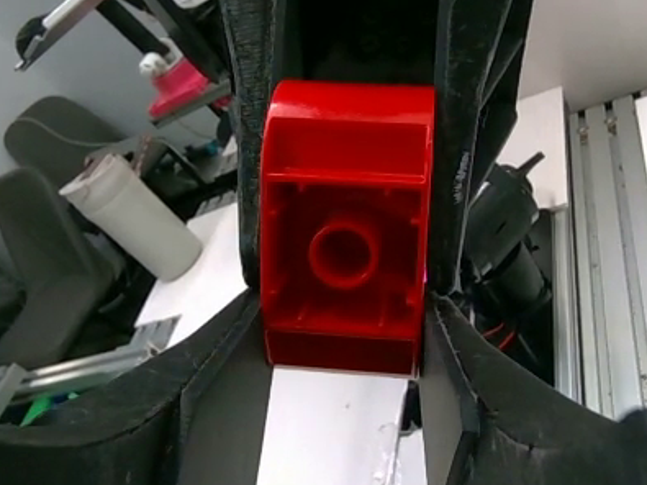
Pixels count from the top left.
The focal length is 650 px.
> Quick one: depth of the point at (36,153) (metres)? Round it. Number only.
2.7
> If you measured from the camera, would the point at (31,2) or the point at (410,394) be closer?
point at (410,394)
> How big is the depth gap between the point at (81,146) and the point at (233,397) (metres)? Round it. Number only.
2.6
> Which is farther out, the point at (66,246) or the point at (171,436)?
point at (66,246)
